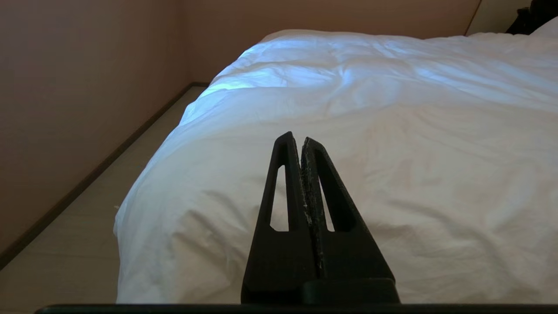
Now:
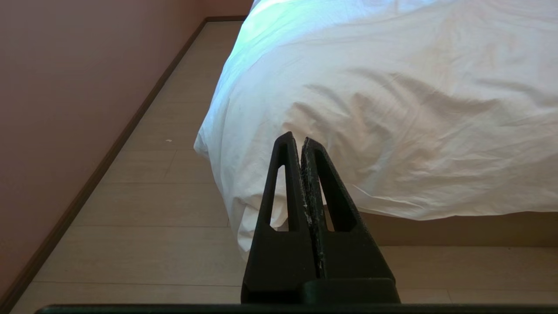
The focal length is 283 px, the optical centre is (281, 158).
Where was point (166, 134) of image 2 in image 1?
[116, 199]
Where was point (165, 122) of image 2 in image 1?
[119, 186]
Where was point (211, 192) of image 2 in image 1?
hidden
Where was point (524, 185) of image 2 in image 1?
out of view
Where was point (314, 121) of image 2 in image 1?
[208, 232]
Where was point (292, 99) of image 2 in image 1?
[187, 205]
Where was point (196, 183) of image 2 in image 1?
hidden
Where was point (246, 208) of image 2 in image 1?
out of view
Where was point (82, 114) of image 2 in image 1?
[17, 174]
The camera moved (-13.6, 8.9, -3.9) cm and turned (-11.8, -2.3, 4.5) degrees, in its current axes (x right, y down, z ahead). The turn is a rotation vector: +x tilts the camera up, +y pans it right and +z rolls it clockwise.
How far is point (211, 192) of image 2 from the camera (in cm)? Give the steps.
Match in image 1: hidden, so can't triangulate
Depth by eye ≈ 106.8 cm
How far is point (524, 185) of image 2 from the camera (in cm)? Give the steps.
Match in image 1: out of view, so can't triangulate
Depth by eye ≈ 47.8 cm
